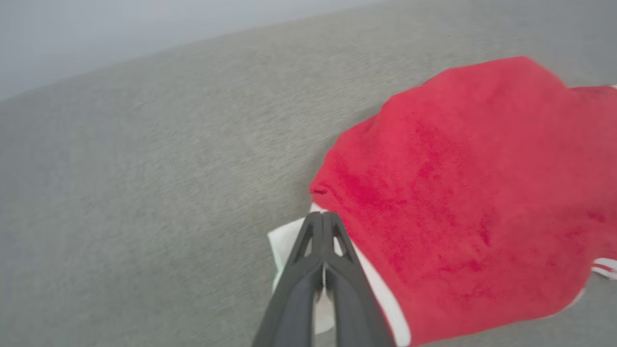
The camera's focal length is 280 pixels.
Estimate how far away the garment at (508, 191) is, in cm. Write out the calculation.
Actual size ≈ 21.1 cm
Endpoints: (480, 64), (537, 317)
Apparent size = √((537 - 480)² + (317 - 64)²) = 259 px
Distance = focal length × actual size / apparent size = 280 × 21.1 / 259 = 22.8 cm
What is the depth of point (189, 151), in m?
0.242
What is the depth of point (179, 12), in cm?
36.5
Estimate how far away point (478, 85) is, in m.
0.240
